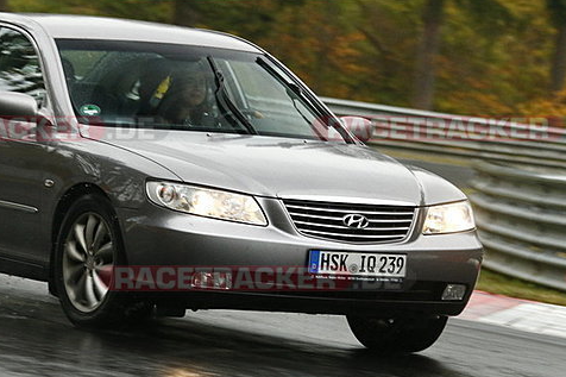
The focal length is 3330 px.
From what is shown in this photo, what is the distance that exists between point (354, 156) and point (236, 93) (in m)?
1.31

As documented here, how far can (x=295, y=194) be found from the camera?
16330 millimetres

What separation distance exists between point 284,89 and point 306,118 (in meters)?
0.49

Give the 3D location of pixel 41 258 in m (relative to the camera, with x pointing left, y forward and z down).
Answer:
(1.28, 17.62, 0.37)

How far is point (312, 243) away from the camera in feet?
53.0

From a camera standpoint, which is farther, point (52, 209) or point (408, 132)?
point (408, 132)

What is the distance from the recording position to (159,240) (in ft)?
52.8

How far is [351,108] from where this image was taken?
44.6 meters

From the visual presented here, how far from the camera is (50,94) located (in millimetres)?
18157

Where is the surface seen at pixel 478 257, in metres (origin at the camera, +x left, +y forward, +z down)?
(-1.03, 17.61, 0.36)

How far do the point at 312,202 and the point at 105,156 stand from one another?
1.25 m

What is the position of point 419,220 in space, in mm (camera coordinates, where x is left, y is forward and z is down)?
(-694, 17009, 164)

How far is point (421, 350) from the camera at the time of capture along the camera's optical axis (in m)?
18.9

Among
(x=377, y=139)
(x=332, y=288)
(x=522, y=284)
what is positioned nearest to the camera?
(x=332, y=288)

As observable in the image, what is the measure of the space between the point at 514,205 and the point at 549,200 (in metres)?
1.81

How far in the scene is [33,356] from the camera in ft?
52.4

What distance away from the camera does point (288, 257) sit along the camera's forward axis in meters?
16.0

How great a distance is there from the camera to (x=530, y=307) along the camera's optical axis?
24.8m

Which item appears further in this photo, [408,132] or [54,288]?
[408,132]

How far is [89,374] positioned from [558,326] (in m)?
8.37

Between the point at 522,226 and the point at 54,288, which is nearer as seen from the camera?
the point at 54,288

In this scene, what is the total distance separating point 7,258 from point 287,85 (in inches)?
106

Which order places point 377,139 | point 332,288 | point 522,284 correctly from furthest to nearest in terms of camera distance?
point 377,139 > point 522,284 > point 332,288
